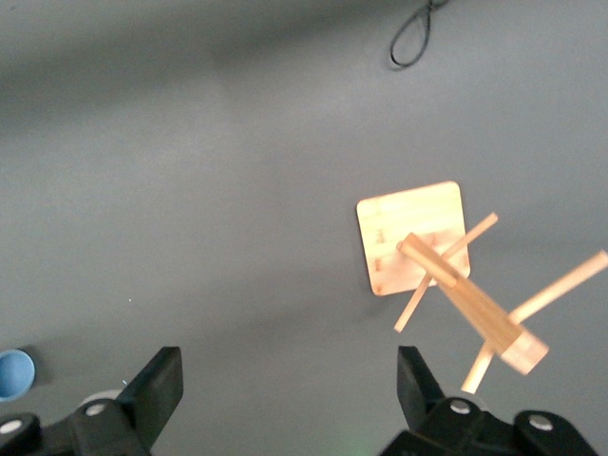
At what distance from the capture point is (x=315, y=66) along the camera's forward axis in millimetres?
542

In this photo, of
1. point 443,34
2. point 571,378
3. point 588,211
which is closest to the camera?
point 443,34

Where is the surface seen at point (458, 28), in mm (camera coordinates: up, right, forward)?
(292, 220, 527)

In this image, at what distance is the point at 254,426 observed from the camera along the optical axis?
0.675 metres

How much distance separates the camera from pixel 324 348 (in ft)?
2.096

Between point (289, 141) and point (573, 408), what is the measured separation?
2.255ft

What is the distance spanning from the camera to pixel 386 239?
0.585 meters

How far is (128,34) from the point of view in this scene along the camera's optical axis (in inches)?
21.14

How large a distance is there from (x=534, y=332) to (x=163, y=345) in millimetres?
642

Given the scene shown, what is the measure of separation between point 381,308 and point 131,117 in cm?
50.4

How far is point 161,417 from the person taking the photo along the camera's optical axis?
13.0 cm

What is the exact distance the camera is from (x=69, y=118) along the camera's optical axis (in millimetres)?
564

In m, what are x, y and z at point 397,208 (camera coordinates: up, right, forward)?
(0.033, 0.141, 0.572)

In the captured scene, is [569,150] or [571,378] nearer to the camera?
[569,150]

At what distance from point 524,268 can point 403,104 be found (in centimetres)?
33.6

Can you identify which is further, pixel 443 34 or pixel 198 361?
pixel 198 361

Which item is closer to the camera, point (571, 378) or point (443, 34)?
point (443, 34)

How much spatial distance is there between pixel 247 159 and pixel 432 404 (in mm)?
505

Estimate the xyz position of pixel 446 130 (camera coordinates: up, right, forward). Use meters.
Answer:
(0.151, 0.213, 0.558)

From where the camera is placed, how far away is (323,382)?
65.3cm

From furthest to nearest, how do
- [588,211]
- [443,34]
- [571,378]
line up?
[571,378], [588,211], [443,34]

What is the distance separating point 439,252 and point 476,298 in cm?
26.1

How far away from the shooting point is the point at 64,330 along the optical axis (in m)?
0.640
